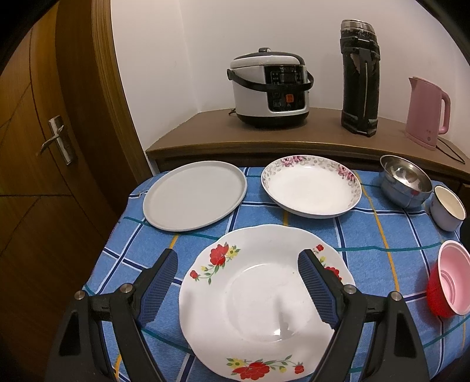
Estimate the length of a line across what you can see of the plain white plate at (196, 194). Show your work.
Physical span: about 20.2 cm
Edges: (143, 212), (246, 178)
Span in pixels = sqrt((246 - 143)^2 + (212 - 178)^2) = 108 px
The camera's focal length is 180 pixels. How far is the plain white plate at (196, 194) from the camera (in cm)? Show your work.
Depth = focal length * physical span / span in pixels = 180 * 20.2 / 108 = 33.7 cm
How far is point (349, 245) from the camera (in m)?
0.205
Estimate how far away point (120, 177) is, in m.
0.425
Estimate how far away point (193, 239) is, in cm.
25.3
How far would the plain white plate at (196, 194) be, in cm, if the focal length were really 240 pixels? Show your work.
Depth = focal length * physical span / span in pixels = 240 * 20.2 / 108 = 44.9 cm
